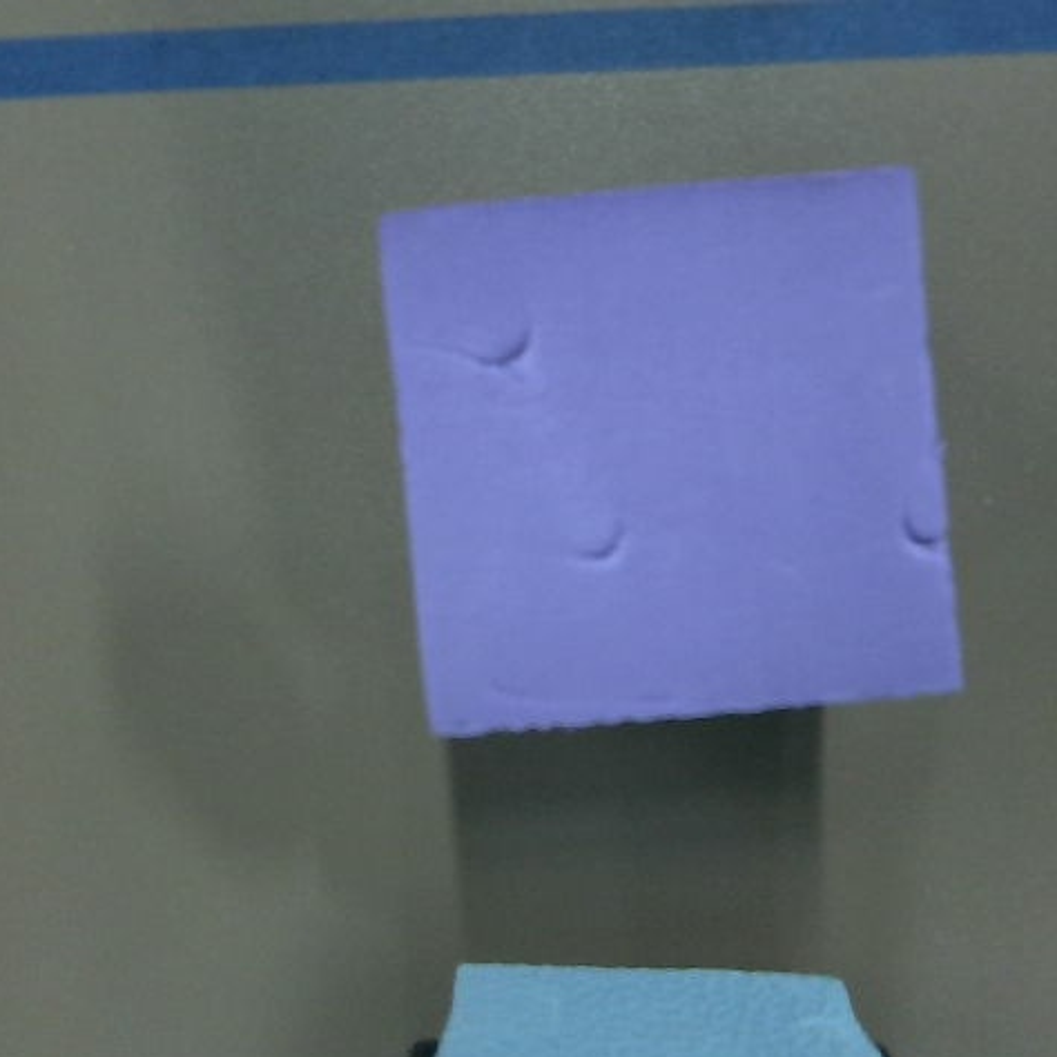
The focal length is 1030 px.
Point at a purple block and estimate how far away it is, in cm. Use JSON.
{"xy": [676, 491], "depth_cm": 11.2}
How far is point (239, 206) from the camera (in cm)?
17.0
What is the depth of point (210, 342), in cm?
17.1
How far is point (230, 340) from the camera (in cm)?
17.1
